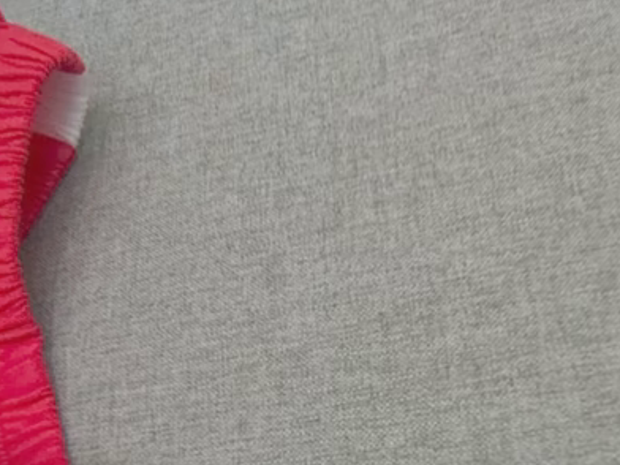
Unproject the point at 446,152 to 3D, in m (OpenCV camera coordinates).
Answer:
(0.032, -0.018, 0.188)

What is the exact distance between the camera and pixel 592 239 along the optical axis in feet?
0.536

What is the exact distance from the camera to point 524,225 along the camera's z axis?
170mm

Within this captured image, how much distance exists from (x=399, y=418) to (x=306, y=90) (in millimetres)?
95

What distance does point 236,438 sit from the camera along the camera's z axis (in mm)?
164

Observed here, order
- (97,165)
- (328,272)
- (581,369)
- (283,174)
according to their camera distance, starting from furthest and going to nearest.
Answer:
(97,165), (283,174), (328,272), (581,369)

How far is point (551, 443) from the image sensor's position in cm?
14.3

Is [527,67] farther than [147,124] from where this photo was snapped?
No

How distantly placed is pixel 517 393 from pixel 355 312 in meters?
0.040

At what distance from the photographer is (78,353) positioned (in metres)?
0.190

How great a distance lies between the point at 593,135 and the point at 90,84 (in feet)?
0.471

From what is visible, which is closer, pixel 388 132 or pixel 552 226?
pixel 552 226

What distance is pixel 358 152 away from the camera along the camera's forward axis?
197 millimetres

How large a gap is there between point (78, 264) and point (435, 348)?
98mm

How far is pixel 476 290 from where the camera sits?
6.51 inches

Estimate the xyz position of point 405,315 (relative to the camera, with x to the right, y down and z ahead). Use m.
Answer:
(0.020, 0.018, 0.167)

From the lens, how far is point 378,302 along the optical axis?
171 mm

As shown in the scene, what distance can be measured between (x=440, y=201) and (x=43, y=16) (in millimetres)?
161

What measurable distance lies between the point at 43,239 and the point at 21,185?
0.015m

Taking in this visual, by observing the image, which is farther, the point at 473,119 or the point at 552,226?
the point at 473,119

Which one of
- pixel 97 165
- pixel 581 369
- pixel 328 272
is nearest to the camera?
pixel 581 369

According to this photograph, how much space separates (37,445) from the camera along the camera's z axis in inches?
6.88

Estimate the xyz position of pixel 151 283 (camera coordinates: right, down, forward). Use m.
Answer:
(-0.039, 0.013, 0.195)
